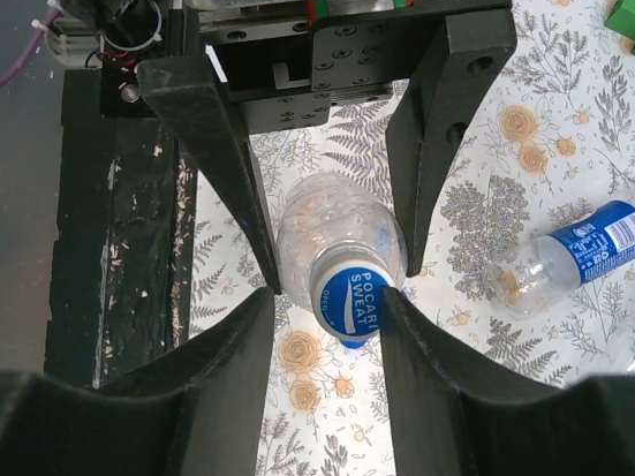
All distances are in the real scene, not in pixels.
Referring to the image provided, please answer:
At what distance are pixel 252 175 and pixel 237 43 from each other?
0.154ft

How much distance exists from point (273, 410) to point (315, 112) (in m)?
0.322

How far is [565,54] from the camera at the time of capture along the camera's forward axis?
47.9 centimetres

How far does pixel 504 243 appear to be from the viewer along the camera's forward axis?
17.72 inches

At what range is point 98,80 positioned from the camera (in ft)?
1.622

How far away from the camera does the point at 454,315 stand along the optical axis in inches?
17.37

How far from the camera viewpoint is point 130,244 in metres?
0.468

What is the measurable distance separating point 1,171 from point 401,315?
519 mm

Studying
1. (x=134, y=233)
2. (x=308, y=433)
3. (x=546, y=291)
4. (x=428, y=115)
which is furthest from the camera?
(x=134, y=233)

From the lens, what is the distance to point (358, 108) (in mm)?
477

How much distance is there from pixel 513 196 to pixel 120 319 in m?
0.417

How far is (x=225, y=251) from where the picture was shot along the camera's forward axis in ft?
1.507

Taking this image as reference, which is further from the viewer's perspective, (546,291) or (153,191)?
(153,191)

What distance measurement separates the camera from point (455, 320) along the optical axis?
0.441m

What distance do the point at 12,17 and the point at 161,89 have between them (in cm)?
52.5

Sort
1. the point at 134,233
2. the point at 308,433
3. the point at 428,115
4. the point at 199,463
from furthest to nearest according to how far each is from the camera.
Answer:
the point at 134,233 → the point at 308,433 → the point at 428,115 → the point at 199,463

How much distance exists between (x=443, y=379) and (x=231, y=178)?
118 mm

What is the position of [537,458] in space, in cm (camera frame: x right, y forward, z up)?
(2.1, 4.2, -2.1)

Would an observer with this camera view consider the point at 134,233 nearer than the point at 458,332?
No

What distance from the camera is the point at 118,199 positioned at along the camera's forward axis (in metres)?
0.475

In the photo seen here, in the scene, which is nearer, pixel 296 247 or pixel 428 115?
pixel 428 115

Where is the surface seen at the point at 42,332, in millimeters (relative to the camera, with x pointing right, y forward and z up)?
(-274, 456, -94)

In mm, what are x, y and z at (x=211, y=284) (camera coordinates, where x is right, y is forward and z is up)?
(-105, 455, -46)
